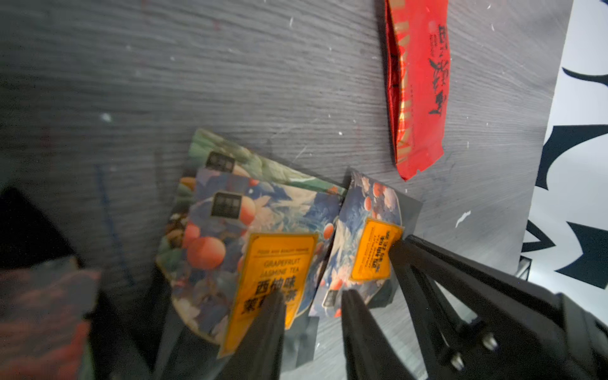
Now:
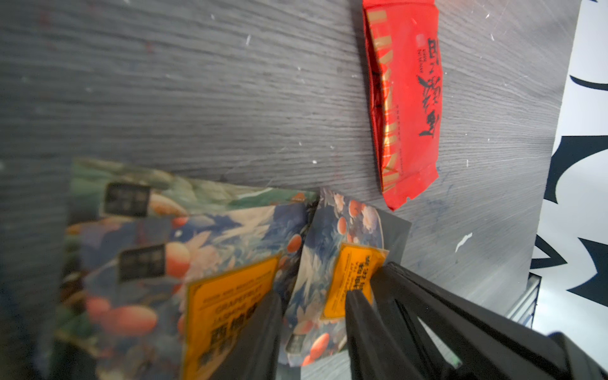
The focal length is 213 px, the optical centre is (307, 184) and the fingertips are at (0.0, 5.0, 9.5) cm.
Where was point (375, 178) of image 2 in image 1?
[389, 152]
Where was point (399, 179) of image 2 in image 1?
[410, 152]
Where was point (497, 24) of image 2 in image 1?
[497, 15]
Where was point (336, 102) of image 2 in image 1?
[359, 81]
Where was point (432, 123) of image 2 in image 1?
[440, 103]
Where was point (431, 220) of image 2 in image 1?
[436, 195]
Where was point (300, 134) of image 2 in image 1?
[330, 107]
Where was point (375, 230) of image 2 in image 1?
[394, 209]
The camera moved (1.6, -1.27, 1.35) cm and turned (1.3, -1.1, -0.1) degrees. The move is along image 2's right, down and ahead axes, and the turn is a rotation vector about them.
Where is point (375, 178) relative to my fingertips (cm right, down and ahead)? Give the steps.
Same point in image 1: (389, 152)
Lens distortion: small, but non-square pixels can throw off triangulation
Estimated depth ≈ 12.2 cm
Right of the camera = (x - centre x) × depth / focal length = (375 - 307) × 12.2 / 213 = 3.9 cm
Down from the camera = (y - centre y) × depth / focal length = (178 - 184) × 12.2 / 213 = -0.3 cm
Offset = (right, down, depth) - fingertips = (3.9, -0.3, 12.2) - (0.0, 5.0, 9.5) = (3.9, -5.3, 2.7) cm
Is that point where the fingertips would close? no
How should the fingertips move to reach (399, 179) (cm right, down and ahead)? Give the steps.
Same point in image 1: (410, 152)
Lens distortion: small, but non-square pixels can throw off triangulation
Estimated depth ≈ 11.8 cm
Right of the camera = (x - centre x) × depth / focal length = (399 - 307) × 11.8 / 213 = 5.1 cm
Down from the camera = (y - centre y) × depth / focal length = (179 - 184) × 11.8 / 213 = -0.3 cm
Offset = (right, down, depth) - fingertips = (5.1, -0.3, 11.8) - (0.0, 5.0, 9.5) = (5.1, -5.3, 2.3) cm
Is that point where the fingertips would close? no
